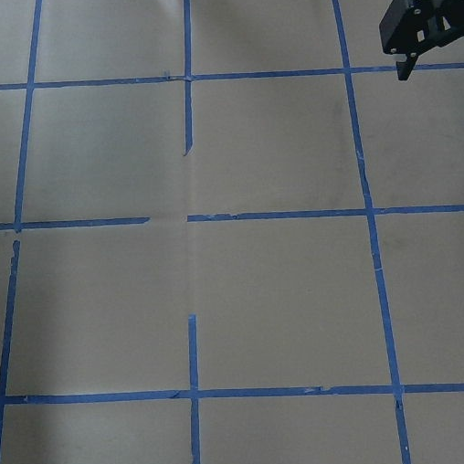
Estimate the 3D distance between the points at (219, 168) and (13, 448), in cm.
45.9
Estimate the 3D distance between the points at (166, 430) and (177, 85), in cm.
50.9
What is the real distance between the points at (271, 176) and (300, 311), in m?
0.199
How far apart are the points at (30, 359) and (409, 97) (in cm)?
65.7
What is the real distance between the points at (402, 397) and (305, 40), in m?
0.551
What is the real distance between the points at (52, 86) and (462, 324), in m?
0.676
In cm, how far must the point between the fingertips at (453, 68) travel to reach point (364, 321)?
35.5
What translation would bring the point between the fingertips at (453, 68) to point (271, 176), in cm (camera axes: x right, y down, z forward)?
-11.3, 6.9, 33.2
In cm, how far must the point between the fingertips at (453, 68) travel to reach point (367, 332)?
36.1
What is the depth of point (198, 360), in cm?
80.2
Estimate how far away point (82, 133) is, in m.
0.951
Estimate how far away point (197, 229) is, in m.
0.873
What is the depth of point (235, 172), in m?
0.909
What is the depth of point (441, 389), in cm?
77.2
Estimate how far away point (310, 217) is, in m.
0.873
